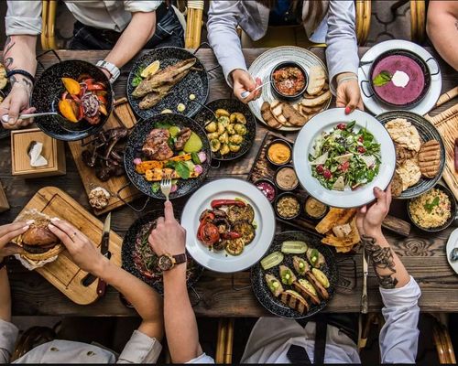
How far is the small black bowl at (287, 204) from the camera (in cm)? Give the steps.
Edge pixels: (287, 193), (287, 220)
Actual span parallel to the image plane ≈ 13.0 cm
Span in the image = 220 - 193 = 27 px
Focal length ≈ 440 px
Distance = focal length * actual span / span in the image = 440 * 13.0 / 27 = 211.9 cm
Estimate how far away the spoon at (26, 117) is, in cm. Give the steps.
Edge pixels: (1, 118), (58, 115)
Actual span parallel to the image plane ≈ 25.2 cm
Span in the image = sqrt((58 - 1)^2 + (118 - 115)^2) = 57 px
Distance = focal length * actual span / span in the image = 440 * 25.2 / 57 = 194.5 cm
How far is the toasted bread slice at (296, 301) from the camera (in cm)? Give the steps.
Edge pixels: (282, 292), (308, 310)
Actual span parallel to the image plane ≈ 14.7 cm
Span in the image = sqrt((308 - 282)^2 + (310 - 292)^2) = 32 px
Distance = focal length * actual span / span in the image = 440 * 14.7 / 32 = 202.1 cm
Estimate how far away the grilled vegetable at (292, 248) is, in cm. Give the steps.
Edge pixels: (280, 248), (308, 248)
Actual span parallel to the image plane ≈ 13.0 cm
Span in the image = 308 - 280 = 28 px
Distance = focal length * actual span / span in the image = 440 * 13.0 / 28 = 204.3 cm
